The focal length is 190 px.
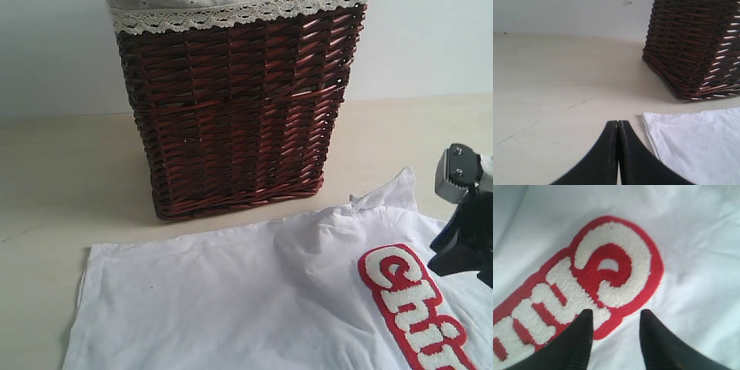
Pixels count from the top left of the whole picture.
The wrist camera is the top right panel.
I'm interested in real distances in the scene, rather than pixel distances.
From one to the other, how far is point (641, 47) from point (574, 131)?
388 mm

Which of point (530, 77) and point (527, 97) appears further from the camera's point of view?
point (530, 77)

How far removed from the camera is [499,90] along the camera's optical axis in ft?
1.275

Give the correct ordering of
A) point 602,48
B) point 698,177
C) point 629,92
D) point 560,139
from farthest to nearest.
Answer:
point 602,48 > point 629,92 > point 560,139 > point 698,177

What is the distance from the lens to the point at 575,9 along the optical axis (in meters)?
0.591

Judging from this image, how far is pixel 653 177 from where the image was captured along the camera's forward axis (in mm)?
62

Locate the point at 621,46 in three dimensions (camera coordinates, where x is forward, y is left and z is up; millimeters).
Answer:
(612, -19, 121)

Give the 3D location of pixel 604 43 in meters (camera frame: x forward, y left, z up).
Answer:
(0.619, 0.035, 0.133)

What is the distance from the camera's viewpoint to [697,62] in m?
0.378

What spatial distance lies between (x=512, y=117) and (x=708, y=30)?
381mm

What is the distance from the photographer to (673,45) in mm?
412

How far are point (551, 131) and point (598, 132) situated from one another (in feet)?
0.258

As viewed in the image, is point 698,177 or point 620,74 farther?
point 620,74

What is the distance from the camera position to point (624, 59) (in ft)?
1.783

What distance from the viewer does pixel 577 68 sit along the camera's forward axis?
19.01 inches

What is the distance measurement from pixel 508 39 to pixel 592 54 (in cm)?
26.1

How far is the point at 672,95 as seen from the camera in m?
0.428

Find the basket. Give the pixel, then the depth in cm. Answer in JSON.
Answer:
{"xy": [697, 49], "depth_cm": 37.1}
